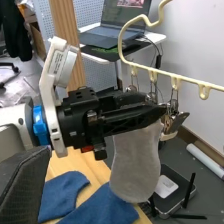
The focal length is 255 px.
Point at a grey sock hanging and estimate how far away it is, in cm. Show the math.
Position in the image: (134, 165)
Endpoints: (112, 160), (160, 162)
Size in pixels = √((160 − 112)² + (162 − 160)²) = 48 px
Actual size ≈ 7.1 cm
Depth = focal length × actual size ÷ size in pixels = 255 × 7.1 ÷ 48 = 37.7 cm
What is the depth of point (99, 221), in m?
0.384
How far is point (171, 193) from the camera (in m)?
1.058
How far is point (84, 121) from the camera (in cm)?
24.8
